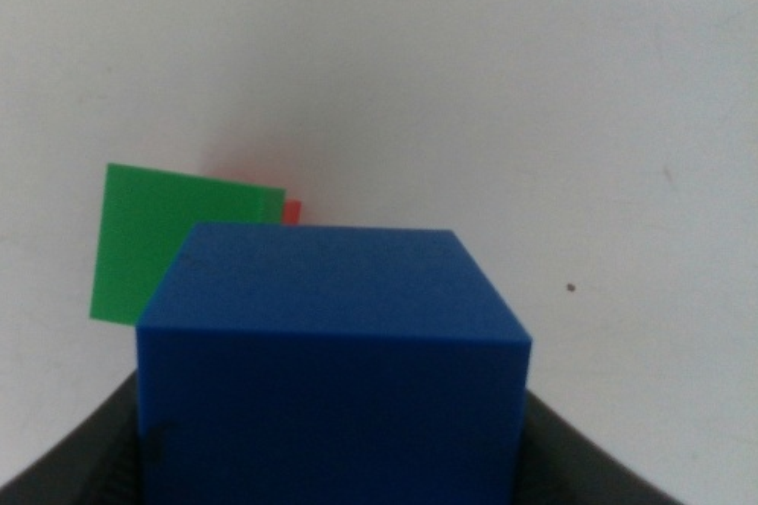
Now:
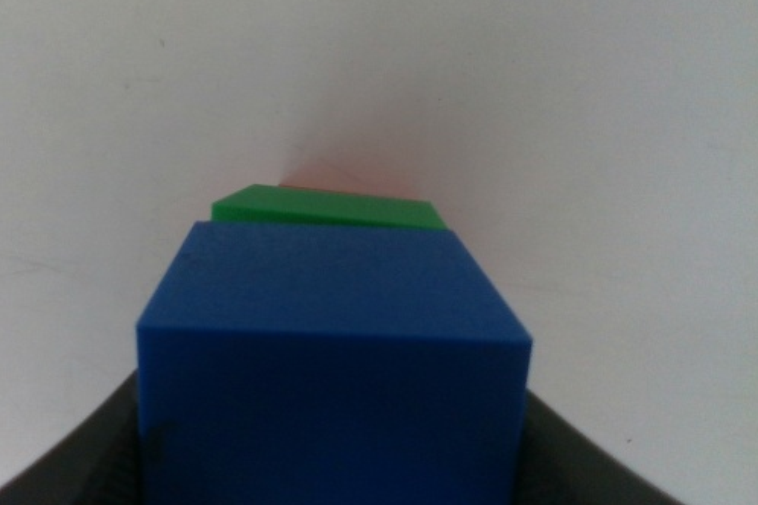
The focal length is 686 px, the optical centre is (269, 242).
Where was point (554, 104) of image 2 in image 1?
[405, 128]
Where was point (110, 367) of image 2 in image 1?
[53, 324]
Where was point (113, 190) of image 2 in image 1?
[65, 180]
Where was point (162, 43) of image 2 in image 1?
[110, 67]
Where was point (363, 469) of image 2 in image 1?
moved
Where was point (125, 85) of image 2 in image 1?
[80, 98]
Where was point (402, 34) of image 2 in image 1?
[292, 69]
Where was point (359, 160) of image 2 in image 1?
[257, 164]
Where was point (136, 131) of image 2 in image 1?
[86, 134]
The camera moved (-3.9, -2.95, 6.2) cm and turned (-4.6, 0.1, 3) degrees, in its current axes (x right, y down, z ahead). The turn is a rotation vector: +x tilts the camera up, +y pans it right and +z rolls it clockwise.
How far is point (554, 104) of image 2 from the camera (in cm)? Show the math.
Match in image 1: (405, 128)
Lens distortion: small
Corrected for the turn = (405, 128) rotated by (4.6, -0.1, -3) degrees = (398, 63)
Shift in x = 398 - 554 = -156 px
Pixels from centre = 398 - 269 = 129 px
Depth = (focal length * move right - pixels from centre * move ahead) / shift = (686 * (-3.9) - 129 * 6.2) / (-156) = (-2675.4 - 799.8) / (-156) = -3475.2 / (-156) = 22.3 cm
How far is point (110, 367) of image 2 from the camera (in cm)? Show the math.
Match in image 1: (53, 324)
Lens distortion: small
Corrected for the turn = (53, 324) rotated by (4.6, -0.1, -3) degrees = (56, 280)
Shift in y = 280 - 367 = -87 px
Pixels from centre = 280 - 242 = 38 px
Depth = (focal length * move down - pixels from centre * move ahead) / shift = (686 * (-2.95) - 38 * 6.2) / (-87) = (-2023.7 - 235.6) / (-87) = -2259.3 / (-87) = 26.0 cm
